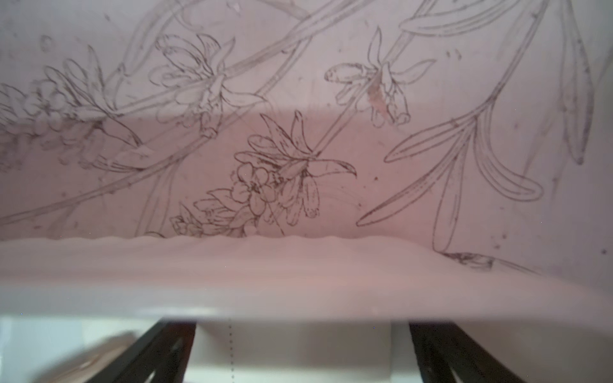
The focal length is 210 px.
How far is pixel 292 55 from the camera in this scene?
0.313ft

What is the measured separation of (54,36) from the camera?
0.098 m

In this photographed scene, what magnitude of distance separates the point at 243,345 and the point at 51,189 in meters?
0.113

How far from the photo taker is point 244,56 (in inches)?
3.78

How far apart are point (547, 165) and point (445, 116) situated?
0.160 ft

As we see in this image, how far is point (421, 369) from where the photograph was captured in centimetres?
8.6

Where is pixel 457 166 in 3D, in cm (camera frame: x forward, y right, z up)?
(9.6, 6.9, 0.9)

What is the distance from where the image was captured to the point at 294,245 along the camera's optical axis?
9.8 centimetres

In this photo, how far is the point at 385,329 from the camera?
0.094 metres

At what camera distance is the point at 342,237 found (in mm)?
99

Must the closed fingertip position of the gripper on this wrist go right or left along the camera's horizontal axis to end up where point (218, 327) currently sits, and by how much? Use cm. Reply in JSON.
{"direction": "left", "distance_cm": 3.8}

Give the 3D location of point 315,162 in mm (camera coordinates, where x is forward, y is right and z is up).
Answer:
(98, 7, 11)

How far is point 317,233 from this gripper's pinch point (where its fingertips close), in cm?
3.2

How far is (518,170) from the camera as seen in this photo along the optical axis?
9.5cm

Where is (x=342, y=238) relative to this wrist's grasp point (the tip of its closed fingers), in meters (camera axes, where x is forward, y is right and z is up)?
(0.004, 0.019, 0.029)

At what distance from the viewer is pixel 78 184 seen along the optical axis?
0.101m

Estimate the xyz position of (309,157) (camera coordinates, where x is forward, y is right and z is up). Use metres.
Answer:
(0.097, 0.004, 0.013)

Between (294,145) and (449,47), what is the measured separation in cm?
7.8

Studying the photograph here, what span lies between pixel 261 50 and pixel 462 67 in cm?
8.8

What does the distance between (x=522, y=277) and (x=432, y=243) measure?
0.139 feet

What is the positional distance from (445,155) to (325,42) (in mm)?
71
